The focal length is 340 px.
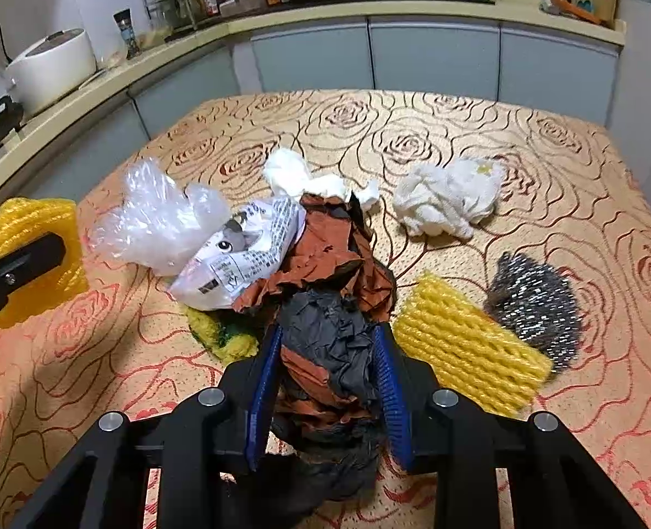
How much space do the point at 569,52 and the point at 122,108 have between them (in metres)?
1.125

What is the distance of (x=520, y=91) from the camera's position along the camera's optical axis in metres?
0.741

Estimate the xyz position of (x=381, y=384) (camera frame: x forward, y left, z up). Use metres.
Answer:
(0.099, -0.017, -0.037)

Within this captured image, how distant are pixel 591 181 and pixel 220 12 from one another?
4.420 ft

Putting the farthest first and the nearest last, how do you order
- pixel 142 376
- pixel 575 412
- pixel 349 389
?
pixel 142 376
pixel 575 412
pixel 349 389

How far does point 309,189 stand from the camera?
0.757ft

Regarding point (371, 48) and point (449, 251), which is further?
point (371, 48)

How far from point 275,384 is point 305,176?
180 millimetres

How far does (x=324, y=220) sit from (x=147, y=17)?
1.329m

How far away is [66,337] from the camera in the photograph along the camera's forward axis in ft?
0.696

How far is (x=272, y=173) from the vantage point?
25.4 cm

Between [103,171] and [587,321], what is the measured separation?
2.536 feet

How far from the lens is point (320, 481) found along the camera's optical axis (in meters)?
0.095

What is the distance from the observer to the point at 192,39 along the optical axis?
2.301ft

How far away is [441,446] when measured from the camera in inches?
2.53

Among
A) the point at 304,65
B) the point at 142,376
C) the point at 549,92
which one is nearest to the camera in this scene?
the point at 142,376

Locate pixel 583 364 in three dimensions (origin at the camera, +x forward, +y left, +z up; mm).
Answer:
(142, -143, -58)

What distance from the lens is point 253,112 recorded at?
45.2 centimetres

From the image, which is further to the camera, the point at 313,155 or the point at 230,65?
the point at 230,65

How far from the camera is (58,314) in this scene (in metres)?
0.231

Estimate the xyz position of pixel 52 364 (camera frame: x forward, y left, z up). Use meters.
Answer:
(0.194, 0.216, -0.082)

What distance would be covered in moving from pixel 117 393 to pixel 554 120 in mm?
516

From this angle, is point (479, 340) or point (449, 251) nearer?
point (479, 340)
